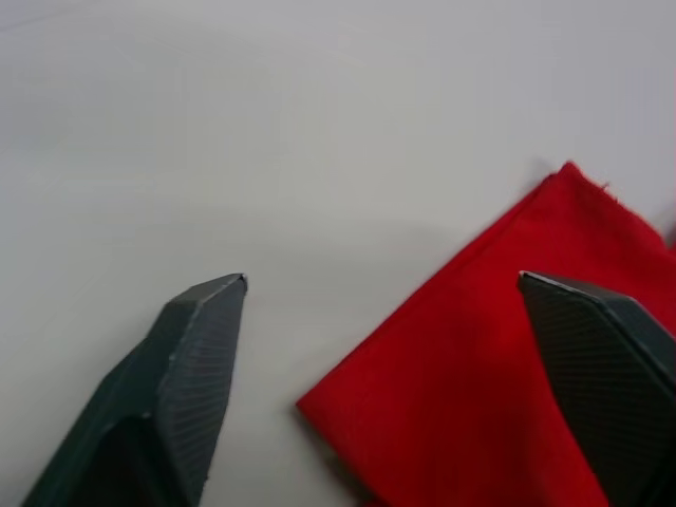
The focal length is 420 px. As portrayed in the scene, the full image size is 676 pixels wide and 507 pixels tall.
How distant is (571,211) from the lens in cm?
13.3

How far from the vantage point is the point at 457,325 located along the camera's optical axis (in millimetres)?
109

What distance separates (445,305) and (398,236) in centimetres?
2.3

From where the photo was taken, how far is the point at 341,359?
0.324 feet

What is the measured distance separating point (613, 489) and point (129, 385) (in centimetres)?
7.7

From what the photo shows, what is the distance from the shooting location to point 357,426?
92 mm

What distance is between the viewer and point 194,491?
6.3cm

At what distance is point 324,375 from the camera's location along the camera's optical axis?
0.315 ft

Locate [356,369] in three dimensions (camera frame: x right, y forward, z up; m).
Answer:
(0.004, 0.098, -0.027)

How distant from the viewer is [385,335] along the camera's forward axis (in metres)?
0.104

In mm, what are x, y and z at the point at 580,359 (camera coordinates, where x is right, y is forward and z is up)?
(44, 75, -19)

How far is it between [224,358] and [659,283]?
0.130 m

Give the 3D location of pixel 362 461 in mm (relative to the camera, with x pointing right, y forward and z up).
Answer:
(5, 88, -44)

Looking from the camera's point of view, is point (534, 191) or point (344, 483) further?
point (534, 191)

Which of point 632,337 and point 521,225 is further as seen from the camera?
point 521,225

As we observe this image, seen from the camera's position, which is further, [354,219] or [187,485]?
[354,219]

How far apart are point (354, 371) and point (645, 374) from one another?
0.057 meters

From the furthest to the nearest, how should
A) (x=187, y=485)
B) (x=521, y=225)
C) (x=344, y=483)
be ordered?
(x=521, y=225) → (x=344, y=483) → (x=187, y=485)

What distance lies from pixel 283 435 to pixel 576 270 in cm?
9.9

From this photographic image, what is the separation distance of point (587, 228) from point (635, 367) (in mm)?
81

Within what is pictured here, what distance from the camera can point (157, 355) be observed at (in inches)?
2.38

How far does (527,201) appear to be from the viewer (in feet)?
0.445

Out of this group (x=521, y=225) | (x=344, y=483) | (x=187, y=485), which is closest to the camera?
(x=187, y=485)
